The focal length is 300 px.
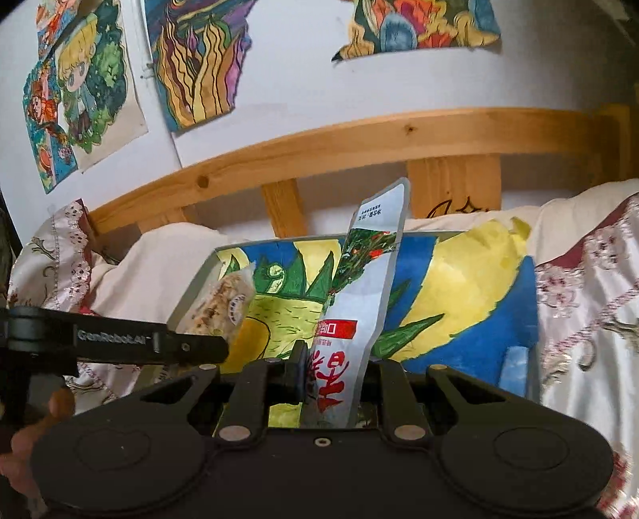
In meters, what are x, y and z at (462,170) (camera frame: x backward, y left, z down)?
(-0.309, -0.162, -0.124)

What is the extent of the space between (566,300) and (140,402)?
0.909ft

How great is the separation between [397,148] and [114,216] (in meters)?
0.50

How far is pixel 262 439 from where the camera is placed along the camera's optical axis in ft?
0.18

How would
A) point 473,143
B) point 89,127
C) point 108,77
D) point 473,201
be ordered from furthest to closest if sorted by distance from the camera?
point 89,127
point 108,77
point 473,201
point 473,143

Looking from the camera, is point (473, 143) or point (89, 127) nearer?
point (473, 143)

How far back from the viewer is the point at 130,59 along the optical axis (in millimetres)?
339

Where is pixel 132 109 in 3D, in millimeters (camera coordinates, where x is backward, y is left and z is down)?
(-396, 346, -300)

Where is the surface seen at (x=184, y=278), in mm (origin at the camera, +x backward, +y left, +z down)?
(-377, 190, 4)

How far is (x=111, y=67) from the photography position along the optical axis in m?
0.35

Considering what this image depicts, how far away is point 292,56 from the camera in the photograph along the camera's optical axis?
328 mm

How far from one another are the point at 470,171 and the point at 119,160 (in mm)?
607

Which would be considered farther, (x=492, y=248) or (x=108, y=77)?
(x=108, y=77)

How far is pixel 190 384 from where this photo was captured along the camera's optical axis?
0.258 feet

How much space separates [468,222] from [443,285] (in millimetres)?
74

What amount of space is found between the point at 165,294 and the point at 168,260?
1.90 inches

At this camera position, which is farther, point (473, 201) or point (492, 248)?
point (473, 201)

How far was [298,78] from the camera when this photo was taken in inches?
13.58

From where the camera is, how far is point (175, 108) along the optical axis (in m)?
0.39

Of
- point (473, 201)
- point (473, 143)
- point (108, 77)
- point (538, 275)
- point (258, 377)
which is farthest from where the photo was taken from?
point (108, 77)

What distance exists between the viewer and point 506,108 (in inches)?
10.03

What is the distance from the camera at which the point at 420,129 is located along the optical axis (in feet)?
0.96

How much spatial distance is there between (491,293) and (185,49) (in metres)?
0.53
